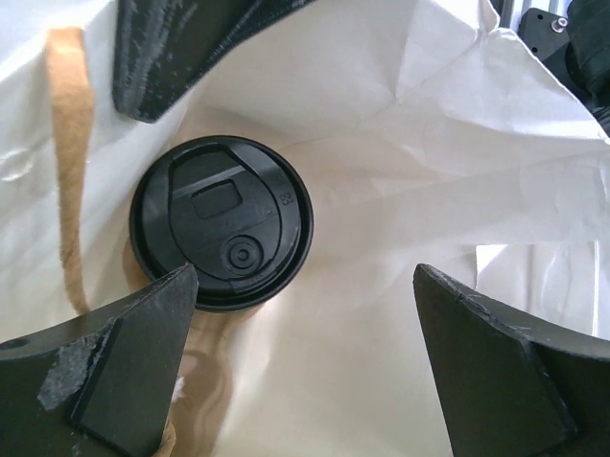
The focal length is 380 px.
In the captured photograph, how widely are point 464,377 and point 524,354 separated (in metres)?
0.033

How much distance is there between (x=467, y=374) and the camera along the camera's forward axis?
100 mm

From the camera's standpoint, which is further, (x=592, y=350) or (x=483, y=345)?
(x=483, y=345)

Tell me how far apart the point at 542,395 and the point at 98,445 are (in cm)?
9.2

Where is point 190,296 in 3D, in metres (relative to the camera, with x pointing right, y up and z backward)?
(-0.044, -0.026, -0.144)

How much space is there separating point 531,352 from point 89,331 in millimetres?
92

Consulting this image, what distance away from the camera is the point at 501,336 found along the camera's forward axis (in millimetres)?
83

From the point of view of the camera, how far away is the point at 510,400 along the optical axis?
0.079 metres

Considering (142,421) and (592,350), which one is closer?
(592,350)

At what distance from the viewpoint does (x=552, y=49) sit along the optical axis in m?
0.376

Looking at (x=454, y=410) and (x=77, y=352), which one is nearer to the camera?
(x=77, y=352)

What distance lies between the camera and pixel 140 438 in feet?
0.331

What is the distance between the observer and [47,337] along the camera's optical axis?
0.263ft

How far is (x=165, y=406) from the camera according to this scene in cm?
11.9

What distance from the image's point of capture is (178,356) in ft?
0.431

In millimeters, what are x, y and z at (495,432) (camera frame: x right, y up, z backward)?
(44, -48, -86)

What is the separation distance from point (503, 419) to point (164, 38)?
0.113 metres

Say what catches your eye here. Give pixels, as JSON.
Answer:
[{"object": "black lid", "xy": [220, 223]}, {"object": "tan string handle", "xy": [64, 142]}]
